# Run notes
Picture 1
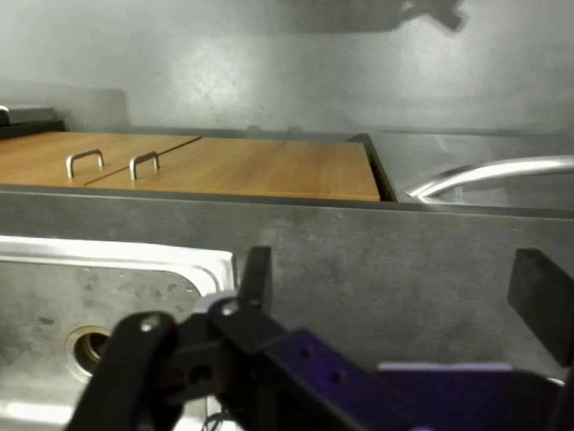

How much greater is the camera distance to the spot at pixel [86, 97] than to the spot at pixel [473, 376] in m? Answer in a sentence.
Seen from the camera, the spot at pixel [86, 97] lies further off than the spot at pixel [473, 376] by about 1.3 m.
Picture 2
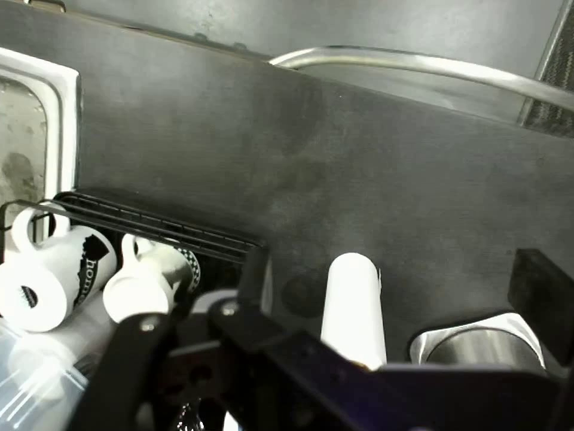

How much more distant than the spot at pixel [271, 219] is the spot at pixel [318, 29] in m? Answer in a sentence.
Compared with the spot at pixel [271, 219], the spot at pixel [318, 29] is farther from the lens by 0.7 m.
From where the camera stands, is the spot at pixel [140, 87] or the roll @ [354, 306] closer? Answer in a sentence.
In the comparison between the spot at pixel [140, 87] and the roll @ [354, 306], the closer to the camera is the roll @ [354, 306].
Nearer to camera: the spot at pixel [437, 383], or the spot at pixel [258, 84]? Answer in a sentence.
Weighing the spot at pixel [437, 383] against the spot at pixel [258, 84] for camera distance, the nearer is the spot at pixel [437, 383].
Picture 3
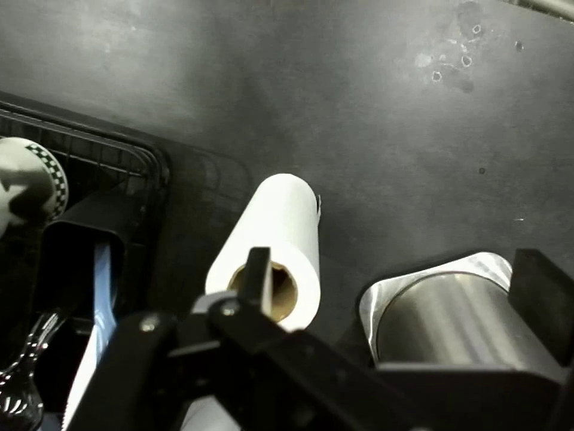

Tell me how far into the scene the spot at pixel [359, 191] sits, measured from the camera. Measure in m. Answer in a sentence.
From the lens, the spot at pixel [359, 191] is about 0.4 m away.
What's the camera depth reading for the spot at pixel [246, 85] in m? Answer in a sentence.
In camera coordinates, the spot at pixel [246, 85] has a depth of 0.4 m.
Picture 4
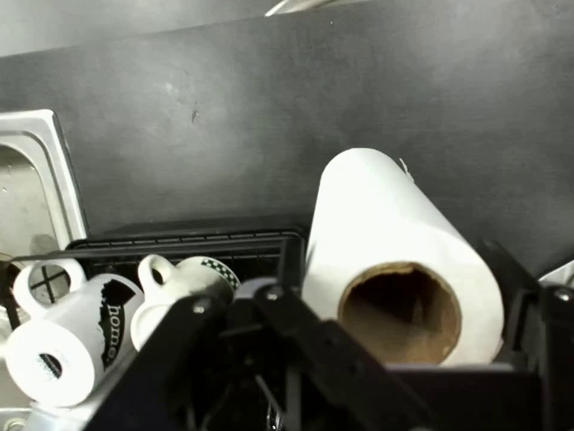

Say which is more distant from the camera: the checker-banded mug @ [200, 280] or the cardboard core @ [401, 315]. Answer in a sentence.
Of the checker-banded mug @ [200, 280] and the cardboard core @ [401, 315], the more distant from the viewpoint is the checker-banded mug.
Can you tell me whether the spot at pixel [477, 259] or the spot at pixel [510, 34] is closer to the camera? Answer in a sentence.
Of the spot at pixel [510, 34] and the spot at pixel [477, 259], the one nearer the lens is the spot at pixel [477, 259].
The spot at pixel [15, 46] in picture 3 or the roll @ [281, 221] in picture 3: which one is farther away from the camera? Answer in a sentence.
Ranking the spot at pixel [15, 46] in picture 3 and the roll @ [281, 221] in picture 3 by depth, the farther comes out as the spot at pixel [15, 46] in picture 3.
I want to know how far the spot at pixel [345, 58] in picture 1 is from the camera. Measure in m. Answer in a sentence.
Relative to the camera, the spot at pixel [345, 58] in picture 1 sits at a depth of 1.3 m.
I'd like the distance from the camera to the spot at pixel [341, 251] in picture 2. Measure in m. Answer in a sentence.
The spot at pixel [341, 251] in picture 2 has a depth from the camera of 0.6 m.
